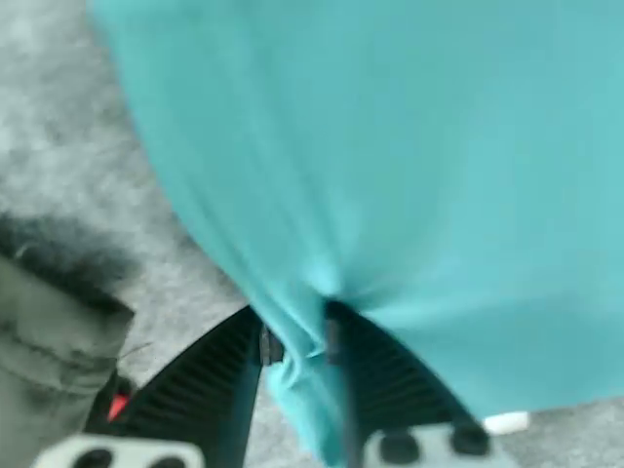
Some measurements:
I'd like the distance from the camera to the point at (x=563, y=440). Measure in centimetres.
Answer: 20
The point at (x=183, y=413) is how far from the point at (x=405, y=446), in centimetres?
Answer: 4
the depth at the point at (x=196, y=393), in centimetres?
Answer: 9
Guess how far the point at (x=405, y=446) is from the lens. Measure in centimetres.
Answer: 7
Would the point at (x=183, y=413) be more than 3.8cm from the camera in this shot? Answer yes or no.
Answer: yes
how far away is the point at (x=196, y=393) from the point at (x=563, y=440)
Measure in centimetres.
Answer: 18
